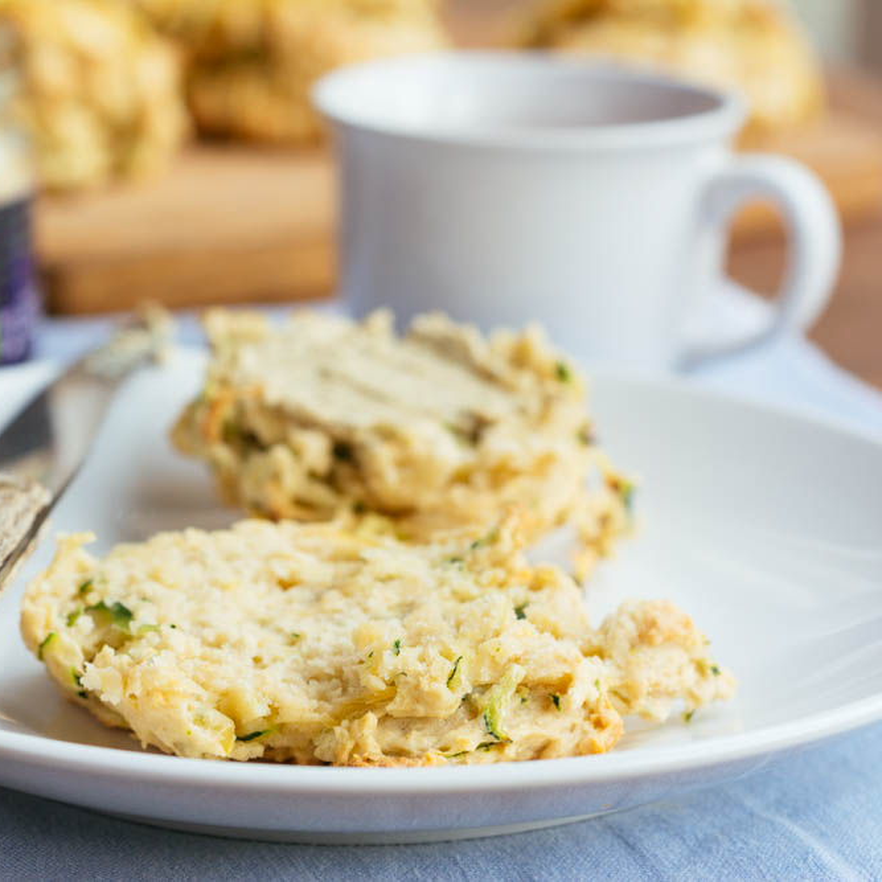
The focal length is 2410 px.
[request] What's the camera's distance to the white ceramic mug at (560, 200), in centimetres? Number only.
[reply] 49
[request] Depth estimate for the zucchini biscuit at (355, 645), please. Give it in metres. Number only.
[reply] 0.35
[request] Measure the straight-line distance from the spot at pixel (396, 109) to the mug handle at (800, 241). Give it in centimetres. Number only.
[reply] 9
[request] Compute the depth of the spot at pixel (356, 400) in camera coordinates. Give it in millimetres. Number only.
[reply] 422
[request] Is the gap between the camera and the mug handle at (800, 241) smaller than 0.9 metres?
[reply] Yep
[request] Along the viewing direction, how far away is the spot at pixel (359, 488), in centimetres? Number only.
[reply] 41
